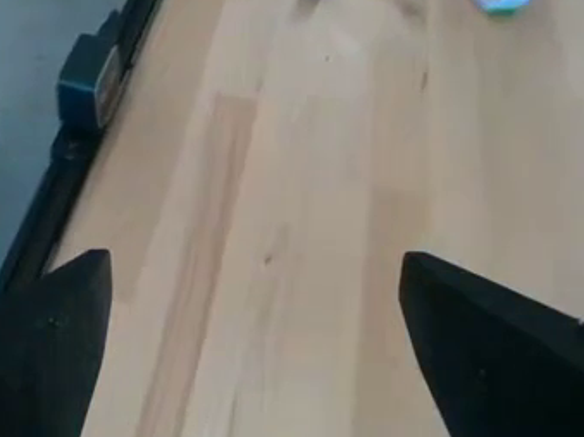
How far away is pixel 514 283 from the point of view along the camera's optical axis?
42.3 cm

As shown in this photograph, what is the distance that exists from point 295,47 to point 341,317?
23.4 cm

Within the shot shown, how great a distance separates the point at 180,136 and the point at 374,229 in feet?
0.501

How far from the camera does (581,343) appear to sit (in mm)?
77

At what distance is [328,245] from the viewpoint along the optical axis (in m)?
0.389

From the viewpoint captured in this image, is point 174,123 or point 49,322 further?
point 174,123

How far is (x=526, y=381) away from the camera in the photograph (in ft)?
0.257

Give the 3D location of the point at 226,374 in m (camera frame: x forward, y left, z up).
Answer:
(0.327, 0.039, -0.089)

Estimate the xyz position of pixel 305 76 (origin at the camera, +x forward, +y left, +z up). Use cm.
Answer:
(45.8, -1.0, 11.6)

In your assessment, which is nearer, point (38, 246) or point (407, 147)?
point (38, 246)

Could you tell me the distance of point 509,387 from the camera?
82mm

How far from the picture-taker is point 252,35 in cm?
46.3

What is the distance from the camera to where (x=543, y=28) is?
591 millimetres

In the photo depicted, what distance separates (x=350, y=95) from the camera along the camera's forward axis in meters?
0.463

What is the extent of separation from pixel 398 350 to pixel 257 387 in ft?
0.315

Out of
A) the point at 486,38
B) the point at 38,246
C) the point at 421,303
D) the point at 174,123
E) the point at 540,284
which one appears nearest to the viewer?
the point at 421,303

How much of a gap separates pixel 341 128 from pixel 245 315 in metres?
0.176

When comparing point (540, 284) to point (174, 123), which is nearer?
point (174, 123)

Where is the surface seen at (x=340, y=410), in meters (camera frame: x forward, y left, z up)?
(0.339, -0.026, -0.110)

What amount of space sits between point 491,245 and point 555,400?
1.239 ft

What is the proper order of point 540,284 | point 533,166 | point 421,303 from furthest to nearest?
point 533,166 > point 540,284 > point 421,303

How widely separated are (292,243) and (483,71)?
27.2cm

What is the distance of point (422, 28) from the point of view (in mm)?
534
